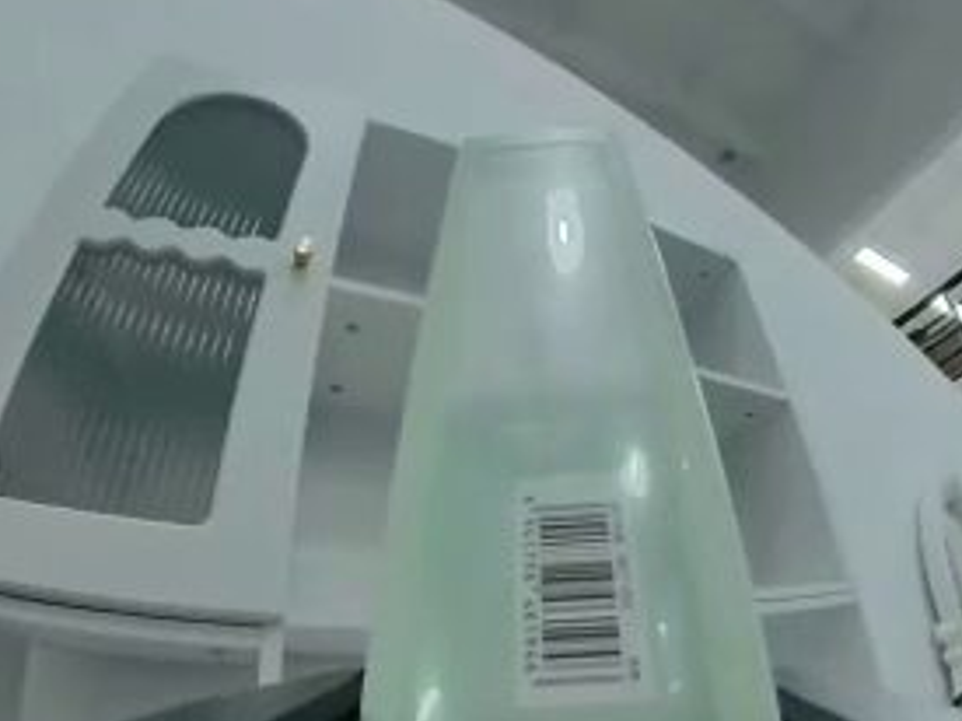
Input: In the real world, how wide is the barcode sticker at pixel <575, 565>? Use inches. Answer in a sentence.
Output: The physical width of the barcode sticker at pixel <575, 565> comes out to 0.8 inches.
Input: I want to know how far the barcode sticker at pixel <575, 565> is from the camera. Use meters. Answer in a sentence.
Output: Seen from the camera, the barcode sticker at pixel <575, 565> lies at a depth of 0.094 meters.
